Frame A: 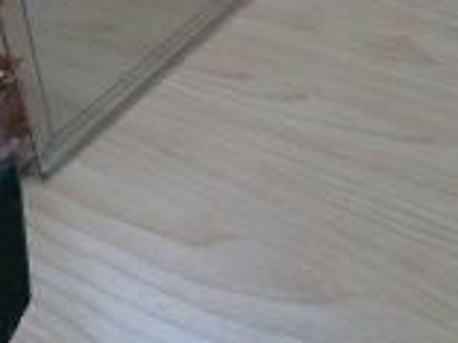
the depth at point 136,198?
Approximately 0.265 metres
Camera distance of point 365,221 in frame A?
Approximately 0.258 metres
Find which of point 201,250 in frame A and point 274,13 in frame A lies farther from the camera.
Point 274,13 in frame A
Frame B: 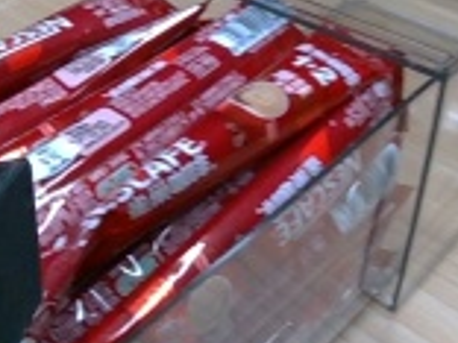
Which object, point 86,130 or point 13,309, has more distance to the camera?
Point 86,130
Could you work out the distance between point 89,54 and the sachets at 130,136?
Approximately 0.060 metres
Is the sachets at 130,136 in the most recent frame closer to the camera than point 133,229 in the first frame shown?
Yes
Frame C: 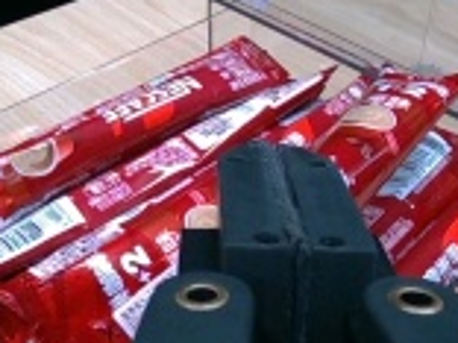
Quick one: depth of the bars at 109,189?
Approximately 0.190 metres
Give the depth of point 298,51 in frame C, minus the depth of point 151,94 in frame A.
-0.081 metres
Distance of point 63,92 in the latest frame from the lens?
Approximately 0.223 metres
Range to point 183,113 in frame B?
Approximately 0.174 metres
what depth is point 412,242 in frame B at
Approximately 0.218 metres
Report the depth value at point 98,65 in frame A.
Approximately 0.275 metres
